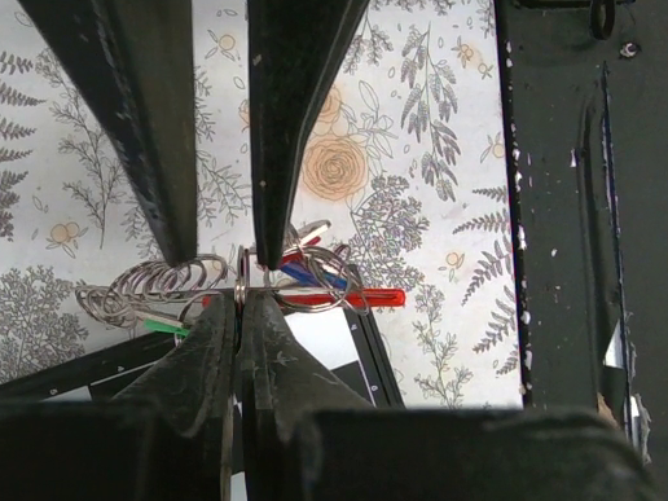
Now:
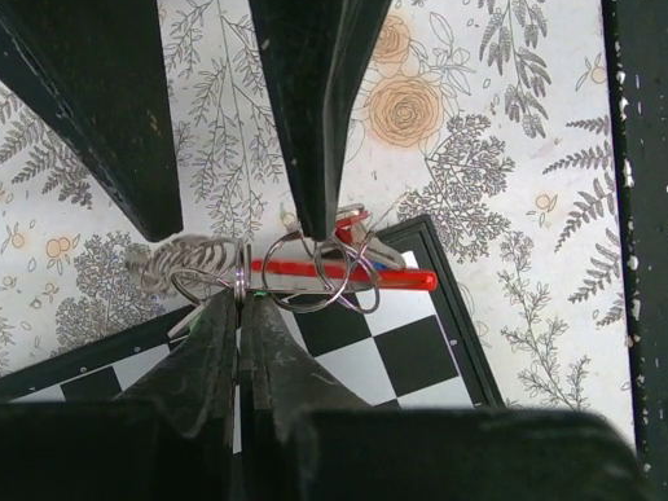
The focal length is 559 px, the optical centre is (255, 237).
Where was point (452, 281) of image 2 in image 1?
[375, 329]
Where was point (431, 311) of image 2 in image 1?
[355, 357]
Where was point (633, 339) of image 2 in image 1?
[526, 387]
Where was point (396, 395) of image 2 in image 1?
hidden
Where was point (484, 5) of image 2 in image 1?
[406, 80]
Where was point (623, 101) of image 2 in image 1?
[517, 175]
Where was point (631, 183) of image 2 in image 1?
[524, 246]
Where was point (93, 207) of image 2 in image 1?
[15, 239]
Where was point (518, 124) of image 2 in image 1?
[432, 188]
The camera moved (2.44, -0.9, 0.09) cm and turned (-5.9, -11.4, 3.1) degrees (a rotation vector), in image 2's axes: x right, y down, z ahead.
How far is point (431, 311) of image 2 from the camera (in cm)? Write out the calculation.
In image 1: (355, 357)
Lens distortion: small
Corrected for the turn = (355, 357) rotated by (5.9, 11.4, -3.1) degrees = (478, 294)
Shift in x = 478 - 431 = 47 px
Pixels from centre = 478 - 255 = 223 px
Depth = (focal length * move right - pixels from centre * move ahead) / shift = (559 * 2.44 - 223 * 0.09) / 47 = (1363.96 - 20.07) / 47 = 1343.89 / 47 = 28.6 cm
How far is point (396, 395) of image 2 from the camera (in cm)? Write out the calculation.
In image 1: hidden, so can't triangulate
Depth by eye: about 29.9 cm
